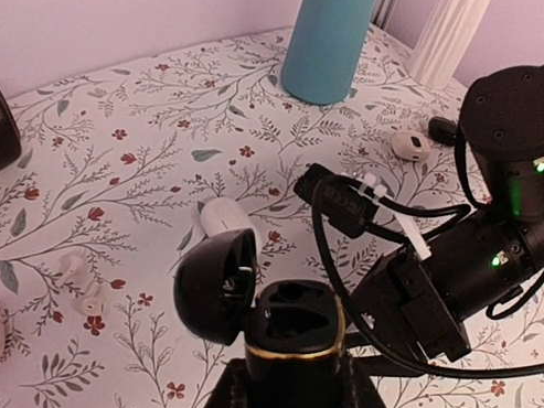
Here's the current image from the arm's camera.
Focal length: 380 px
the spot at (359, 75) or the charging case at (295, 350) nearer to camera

Looks like the charging case at (295, 350).

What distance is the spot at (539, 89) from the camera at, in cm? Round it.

Somewhere near 14 cm.

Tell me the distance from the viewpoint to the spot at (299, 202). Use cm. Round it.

Around 37 cm.

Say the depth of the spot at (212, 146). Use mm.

I'd estimate 400 mm.

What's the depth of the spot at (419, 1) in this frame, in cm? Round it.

About 67 cm.

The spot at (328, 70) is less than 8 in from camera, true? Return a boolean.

False

